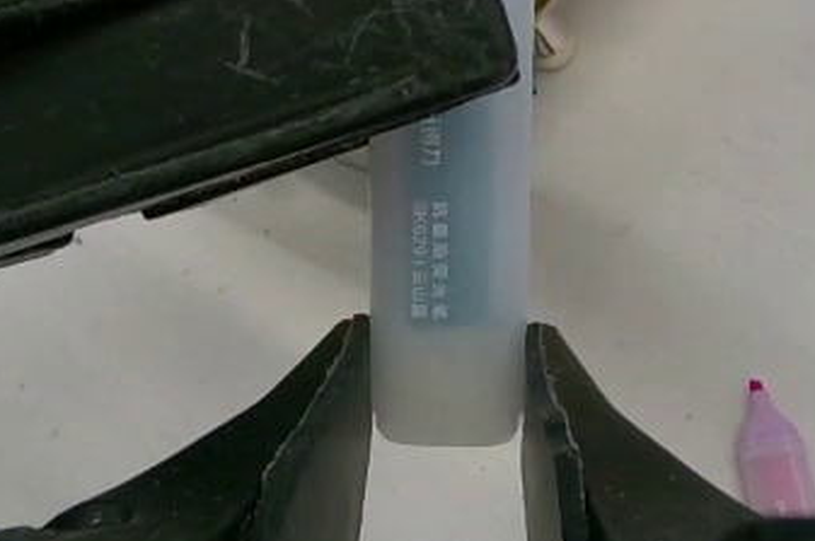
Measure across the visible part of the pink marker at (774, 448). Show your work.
Physical span ~ 2.3 cm
Endpoints: (739, 456), (803, 443)
Apparent span = sqrt((803 - 739)**2 + (456 - 443)**2) = 65 px
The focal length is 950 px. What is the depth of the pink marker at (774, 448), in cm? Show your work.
Distance = focal length * physical span / apparent span = 950 * 2.3 / 65 = 33.6 cm
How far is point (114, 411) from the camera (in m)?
0.427
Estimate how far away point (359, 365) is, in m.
0.127
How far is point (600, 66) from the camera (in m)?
0.465
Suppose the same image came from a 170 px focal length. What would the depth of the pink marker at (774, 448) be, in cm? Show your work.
Distance = focal length * physical span / apparent span = 170 * 2.3 / 65 = 6.0 cm
